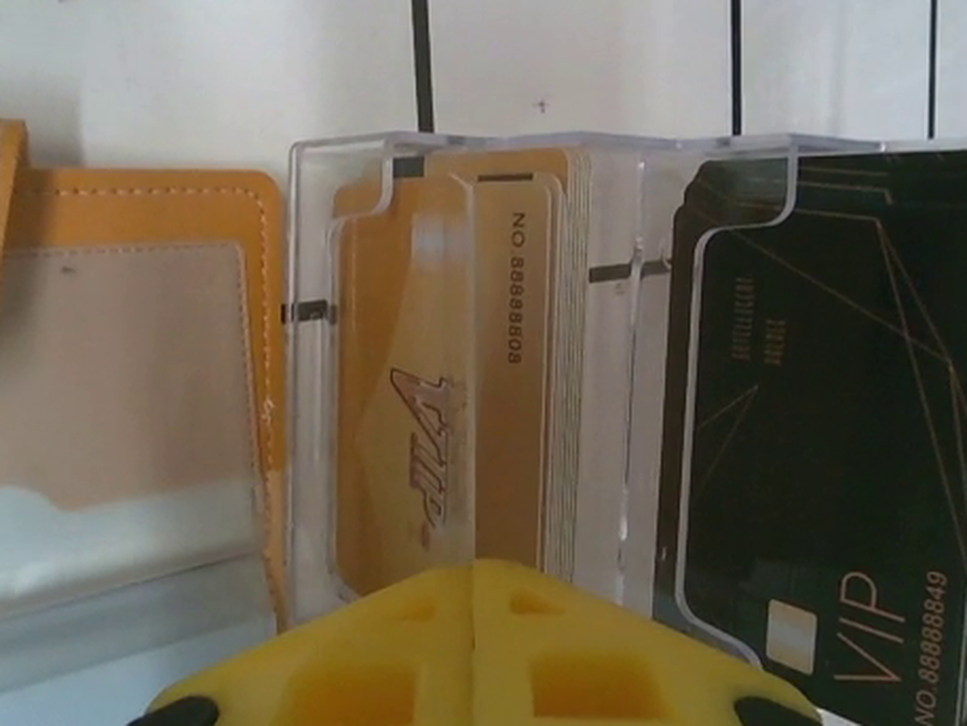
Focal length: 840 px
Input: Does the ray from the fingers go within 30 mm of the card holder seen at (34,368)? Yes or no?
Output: no
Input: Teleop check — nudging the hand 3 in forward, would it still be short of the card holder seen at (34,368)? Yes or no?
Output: no
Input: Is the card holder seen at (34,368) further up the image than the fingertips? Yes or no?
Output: yes
